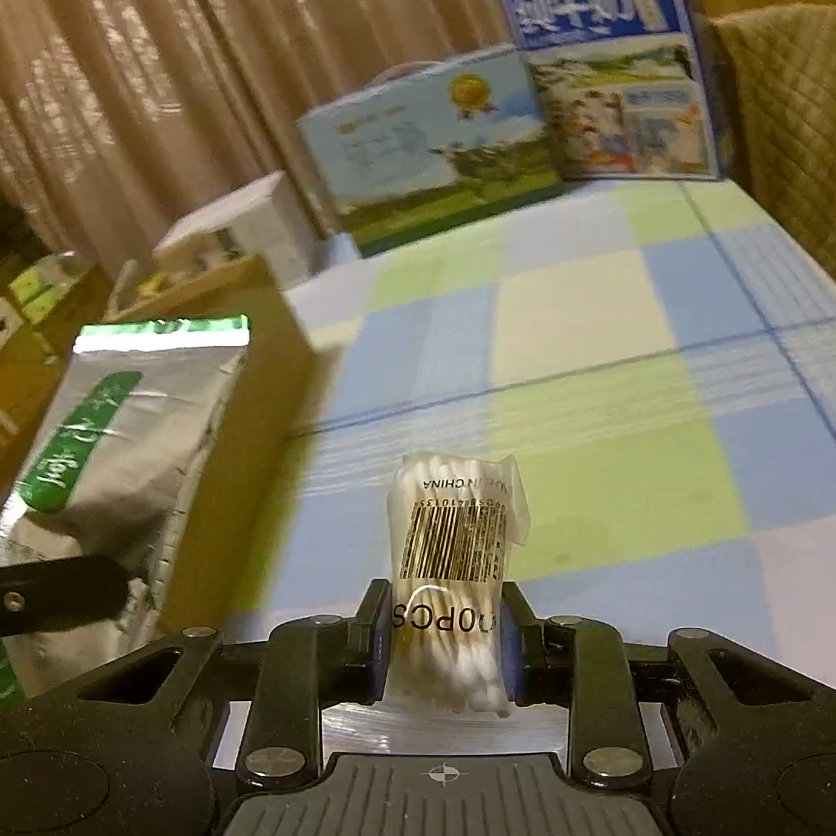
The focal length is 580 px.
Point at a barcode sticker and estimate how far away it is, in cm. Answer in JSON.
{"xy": [457, 542], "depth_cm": 13.4}
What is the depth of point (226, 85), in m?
1.263
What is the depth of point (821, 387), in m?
0.322
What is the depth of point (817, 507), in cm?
26.7
